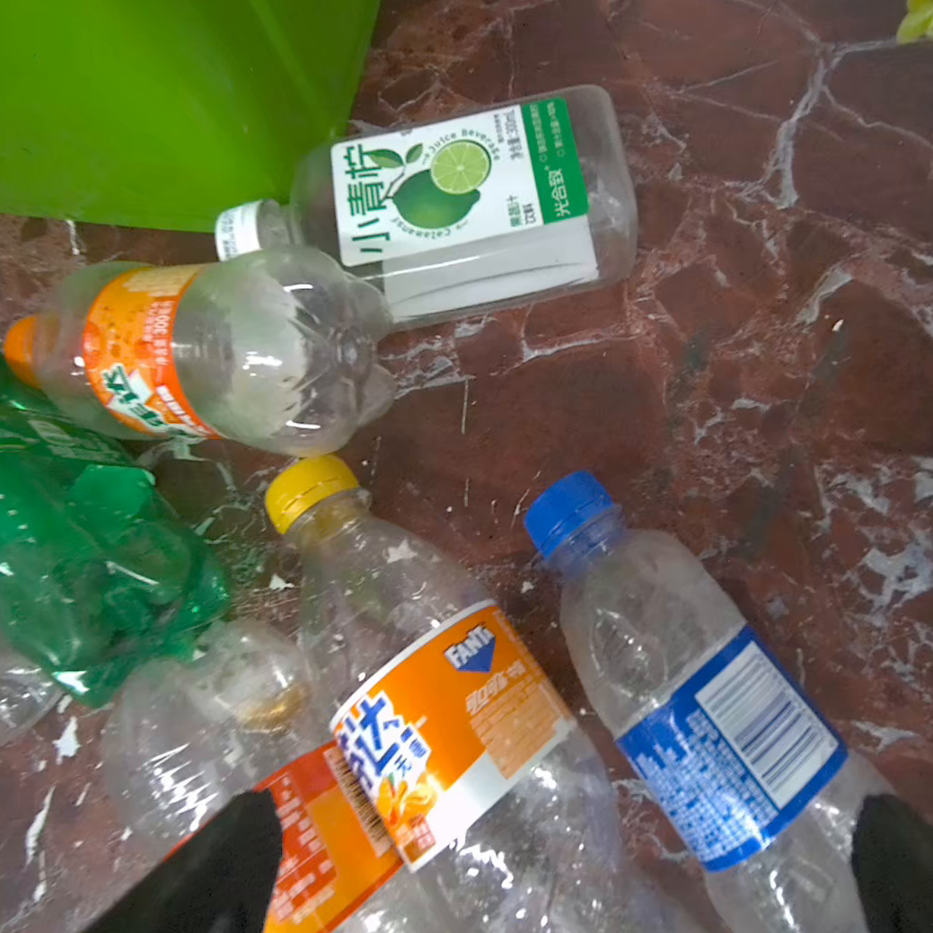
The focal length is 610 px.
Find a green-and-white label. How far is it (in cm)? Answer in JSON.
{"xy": [475, 176], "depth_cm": 22.9}
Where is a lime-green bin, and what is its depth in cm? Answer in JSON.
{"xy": [80, 75], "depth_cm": 19.5}
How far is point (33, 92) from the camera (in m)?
0.205
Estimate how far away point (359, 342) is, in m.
0.196
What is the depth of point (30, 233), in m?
0.285
